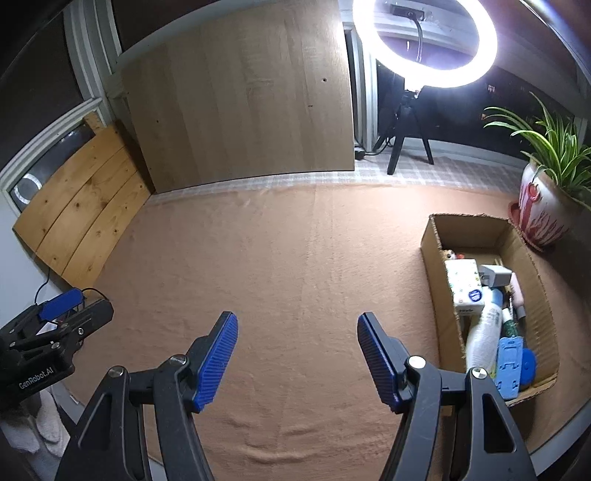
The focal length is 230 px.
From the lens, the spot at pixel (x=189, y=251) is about 395 mm away.
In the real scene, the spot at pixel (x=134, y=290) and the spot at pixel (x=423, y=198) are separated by 591 mm, point to point.
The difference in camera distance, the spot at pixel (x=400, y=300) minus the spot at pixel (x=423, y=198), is -111 mm.
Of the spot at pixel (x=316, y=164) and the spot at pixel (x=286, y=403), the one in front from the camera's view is the spot at pixel (x=286, y=403).
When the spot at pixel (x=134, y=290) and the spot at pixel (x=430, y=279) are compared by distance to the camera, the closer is the spot at pixel (x=430, y=279).
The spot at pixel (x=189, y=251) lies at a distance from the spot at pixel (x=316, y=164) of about 325 mm.
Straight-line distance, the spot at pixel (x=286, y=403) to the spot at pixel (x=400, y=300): 191 mm.
